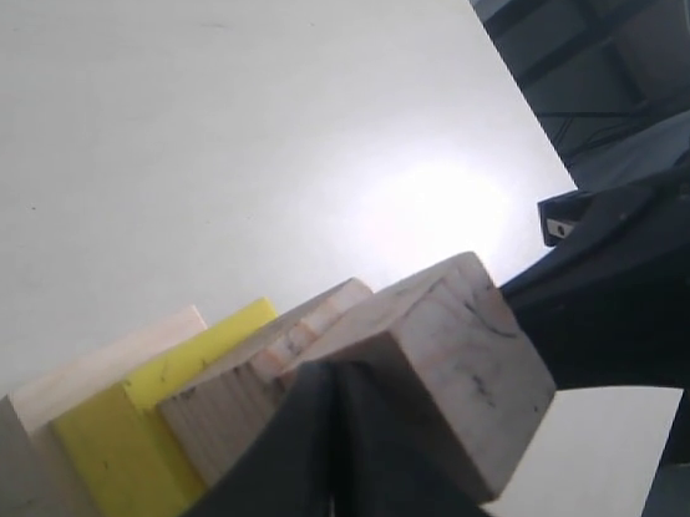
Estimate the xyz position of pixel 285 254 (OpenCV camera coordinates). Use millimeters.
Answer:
(-41, -3, 422)

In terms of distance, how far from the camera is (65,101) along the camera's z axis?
1.150 feet

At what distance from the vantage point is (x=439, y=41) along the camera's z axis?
707mm

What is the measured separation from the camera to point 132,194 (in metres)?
0.358

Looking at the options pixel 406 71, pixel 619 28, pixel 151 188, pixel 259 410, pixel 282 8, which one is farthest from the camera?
pixel 619 28

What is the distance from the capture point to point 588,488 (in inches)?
22.27

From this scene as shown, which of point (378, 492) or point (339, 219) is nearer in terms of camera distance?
point (378, 492)

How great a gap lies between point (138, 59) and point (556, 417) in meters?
0.463

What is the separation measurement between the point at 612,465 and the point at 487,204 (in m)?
0.280

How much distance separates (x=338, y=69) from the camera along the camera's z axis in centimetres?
54.9

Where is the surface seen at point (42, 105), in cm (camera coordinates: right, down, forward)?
(-16.9, -8.6, 34.1)

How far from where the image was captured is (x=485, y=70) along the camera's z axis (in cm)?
76.6

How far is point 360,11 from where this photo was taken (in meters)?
0.613

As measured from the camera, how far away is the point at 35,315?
0.972 ft

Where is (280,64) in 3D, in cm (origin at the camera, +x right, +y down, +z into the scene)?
(-5.2, -15.8, 49.6)

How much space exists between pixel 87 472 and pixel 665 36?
353.0 centimetres

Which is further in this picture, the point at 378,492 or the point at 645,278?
the point at 645,278

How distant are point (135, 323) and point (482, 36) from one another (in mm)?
641

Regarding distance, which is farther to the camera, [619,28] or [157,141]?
[619,28]

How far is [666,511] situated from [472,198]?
1757 millimetres

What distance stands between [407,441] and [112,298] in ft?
0.895

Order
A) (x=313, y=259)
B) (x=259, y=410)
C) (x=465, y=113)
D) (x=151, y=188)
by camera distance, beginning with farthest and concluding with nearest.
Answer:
(x=465, y=113) → (x=313, y=259) → (x=151, y=188) → (x=259, y=410)

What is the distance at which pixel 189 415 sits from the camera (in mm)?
160
